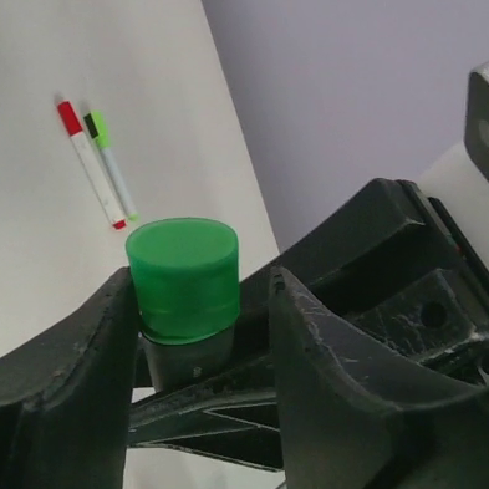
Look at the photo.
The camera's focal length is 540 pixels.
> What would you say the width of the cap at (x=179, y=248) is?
26 mm
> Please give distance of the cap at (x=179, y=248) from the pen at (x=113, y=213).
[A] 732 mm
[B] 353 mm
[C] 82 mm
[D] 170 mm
[B]
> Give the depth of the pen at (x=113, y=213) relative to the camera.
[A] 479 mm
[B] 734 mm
[A]
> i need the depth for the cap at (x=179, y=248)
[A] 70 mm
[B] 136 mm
[B]
